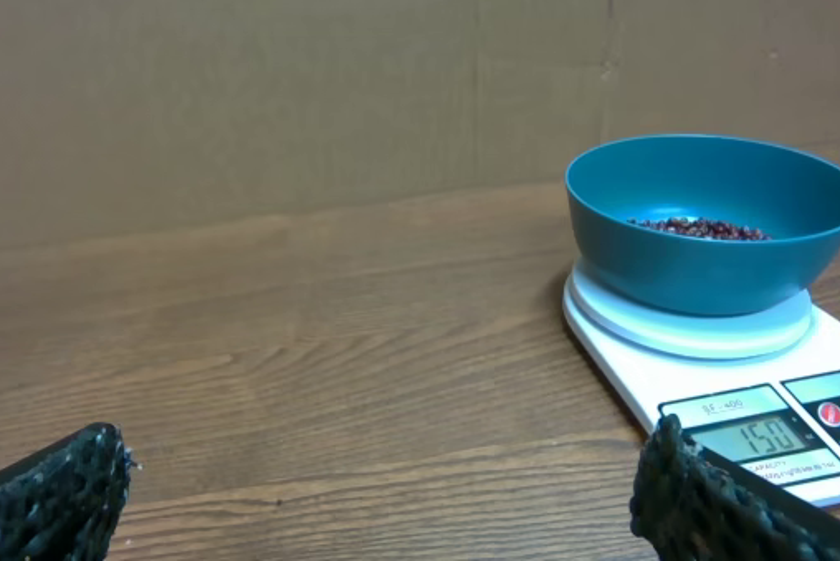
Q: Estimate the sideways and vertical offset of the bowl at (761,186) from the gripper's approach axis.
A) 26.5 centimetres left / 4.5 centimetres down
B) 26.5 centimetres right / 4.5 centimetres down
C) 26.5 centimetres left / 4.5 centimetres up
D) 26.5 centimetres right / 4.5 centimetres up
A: B
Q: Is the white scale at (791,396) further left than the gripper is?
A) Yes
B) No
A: B
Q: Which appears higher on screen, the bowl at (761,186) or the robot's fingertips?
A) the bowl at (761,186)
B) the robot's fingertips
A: A
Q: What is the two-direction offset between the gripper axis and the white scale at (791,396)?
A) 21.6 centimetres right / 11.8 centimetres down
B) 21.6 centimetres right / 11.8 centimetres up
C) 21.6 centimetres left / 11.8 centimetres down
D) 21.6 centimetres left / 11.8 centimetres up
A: A
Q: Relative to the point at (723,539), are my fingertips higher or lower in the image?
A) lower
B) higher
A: B
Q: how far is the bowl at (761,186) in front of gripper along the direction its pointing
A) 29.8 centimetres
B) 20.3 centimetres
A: A
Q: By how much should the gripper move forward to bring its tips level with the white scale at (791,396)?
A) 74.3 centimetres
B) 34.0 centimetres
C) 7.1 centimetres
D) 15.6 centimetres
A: D
